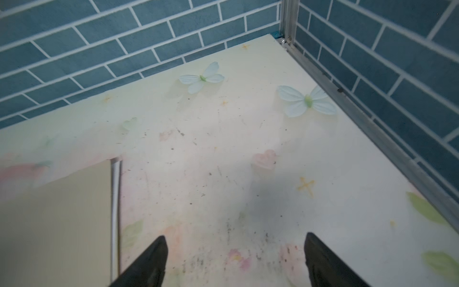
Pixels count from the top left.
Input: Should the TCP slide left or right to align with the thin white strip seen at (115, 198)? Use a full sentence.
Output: Relative to my fingers, the thin white strip seen at (115, 198) is on my left.
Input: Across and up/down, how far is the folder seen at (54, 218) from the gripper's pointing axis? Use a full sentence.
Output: The alignment correction needed for the folder seen at (54, 218) in gripper coordinates is 280 millimeters to the left and 117 millimeters down.
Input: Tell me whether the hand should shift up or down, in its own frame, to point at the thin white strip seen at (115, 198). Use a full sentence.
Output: To aim directly at the thin white strip seen at (115, 198), the end effector must shift, in its own frame, down.
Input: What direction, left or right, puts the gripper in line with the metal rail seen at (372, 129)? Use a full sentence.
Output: With the gripper as reference, the metal rail seen at (372, 129) sits to the right.
